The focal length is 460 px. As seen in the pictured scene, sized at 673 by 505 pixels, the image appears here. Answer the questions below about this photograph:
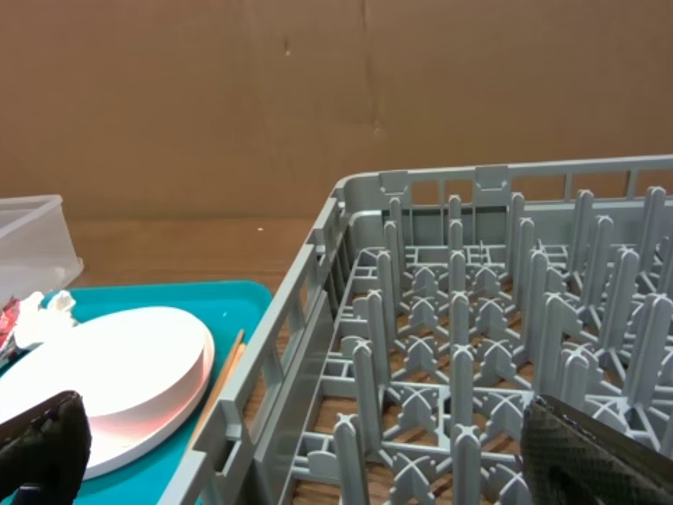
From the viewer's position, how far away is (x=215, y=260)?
57.7 cm

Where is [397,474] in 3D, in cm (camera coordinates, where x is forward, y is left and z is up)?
(24.3, -3.2, -11.8)

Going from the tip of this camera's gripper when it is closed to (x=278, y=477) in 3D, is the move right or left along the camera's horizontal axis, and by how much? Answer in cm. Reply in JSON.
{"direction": "left", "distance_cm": 2.5}

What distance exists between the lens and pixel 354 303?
401mm

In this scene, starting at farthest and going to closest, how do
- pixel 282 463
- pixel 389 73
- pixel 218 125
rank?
pixel 218 125 → pixel 389 73 → pixel 282 463

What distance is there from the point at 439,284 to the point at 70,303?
0.371 m

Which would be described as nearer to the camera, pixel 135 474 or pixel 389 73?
pixel 135 474

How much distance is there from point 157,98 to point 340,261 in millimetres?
406

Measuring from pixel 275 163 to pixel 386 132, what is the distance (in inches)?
6.43

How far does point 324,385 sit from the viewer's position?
0.338 meters

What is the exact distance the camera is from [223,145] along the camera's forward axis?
0.651m

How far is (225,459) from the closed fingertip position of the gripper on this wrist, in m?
0.140

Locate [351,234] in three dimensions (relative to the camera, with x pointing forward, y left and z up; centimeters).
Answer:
(47.6, -1.4, 1.8)

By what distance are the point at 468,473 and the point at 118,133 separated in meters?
0.694

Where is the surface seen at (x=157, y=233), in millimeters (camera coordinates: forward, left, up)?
(682, 276, 29)

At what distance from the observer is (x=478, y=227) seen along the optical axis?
47.0 centimetres

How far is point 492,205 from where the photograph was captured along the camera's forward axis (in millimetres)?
459

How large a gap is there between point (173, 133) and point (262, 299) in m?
0.352

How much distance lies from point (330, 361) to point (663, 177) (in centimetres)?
34.8

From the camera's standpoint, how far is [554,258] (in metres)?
0.447

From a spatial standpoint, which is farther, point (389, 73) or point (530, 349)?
point (389, 73)

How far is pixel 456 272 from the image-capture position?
38.4cm

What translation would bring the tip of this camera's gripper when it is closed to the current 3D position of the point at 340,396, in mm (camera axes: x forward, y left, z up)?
(244, -9, -72)

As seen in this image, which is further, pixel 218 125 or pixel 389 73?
pixel 218 125

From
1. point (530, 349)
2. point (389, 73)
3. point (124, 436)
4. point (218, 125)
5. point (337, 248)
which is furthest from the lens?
point (218, 125)

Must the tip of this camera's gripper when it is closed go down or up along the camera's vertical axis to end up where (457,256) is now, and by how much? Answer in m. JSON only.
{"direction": "up", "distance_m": 0.032}

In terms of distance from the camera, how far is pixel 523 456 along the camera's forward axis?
99 mm
